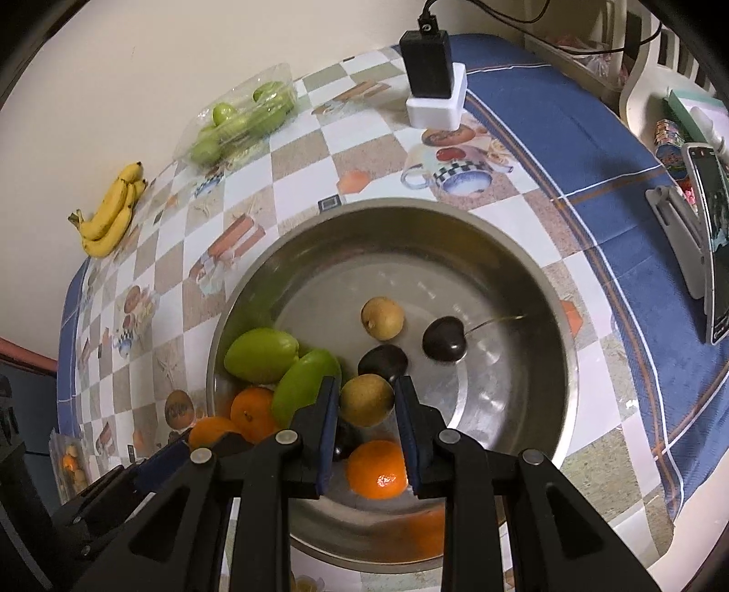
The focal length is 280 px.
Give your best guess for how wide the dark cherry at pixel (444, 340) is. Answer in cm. 2.5
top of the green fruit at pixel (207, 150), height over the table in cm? 4.9
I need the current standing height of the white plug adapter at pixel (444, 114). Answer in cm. 3.0
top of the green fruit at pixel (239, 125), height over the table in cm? 5.0
